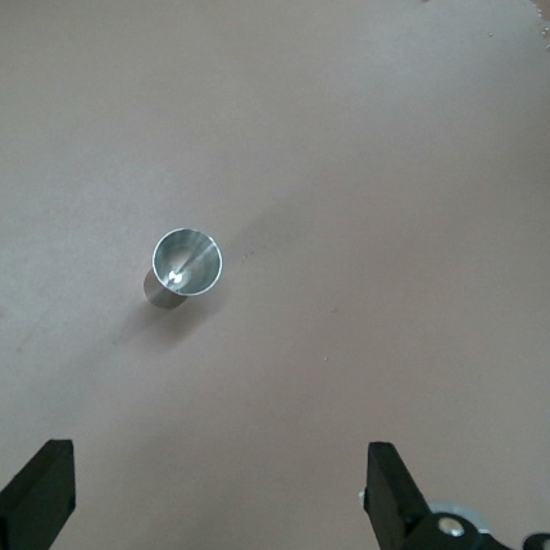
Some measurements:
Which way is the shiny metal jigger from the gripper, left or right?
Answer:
Left
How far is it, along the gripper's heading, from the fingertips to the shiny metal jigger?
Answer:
20.6 cm
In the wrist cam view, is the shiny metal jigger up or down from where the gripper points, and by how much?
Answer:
5.4 cm up
